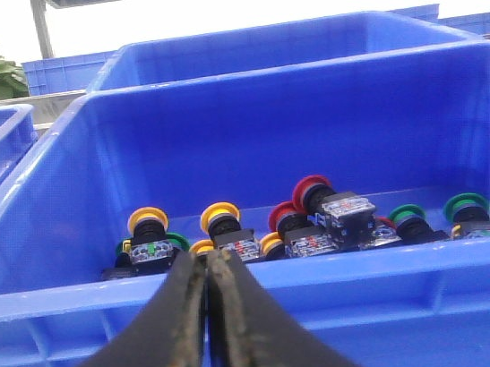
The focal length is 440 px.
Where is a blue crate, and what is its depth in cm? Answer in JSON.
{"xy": [371, 33], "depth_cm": 71.8}
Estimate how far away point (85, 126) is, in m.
0.426
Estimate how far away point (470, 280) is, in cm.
17.7
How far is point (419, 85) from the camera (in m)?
0.452
